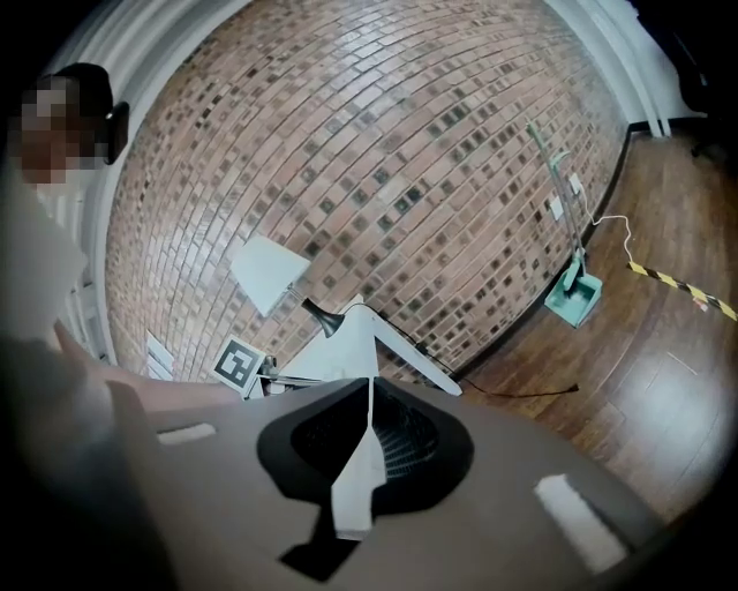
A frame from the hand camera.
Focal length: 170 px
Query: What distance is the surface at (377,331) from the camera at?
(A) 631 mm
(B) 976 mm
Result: (A)
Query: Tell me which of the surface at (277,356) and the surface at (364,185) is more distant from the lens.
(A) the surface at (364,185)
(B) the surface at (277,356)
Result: (B)
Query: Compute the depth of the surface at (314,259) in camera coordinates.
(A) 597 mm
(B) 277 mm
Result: (A)
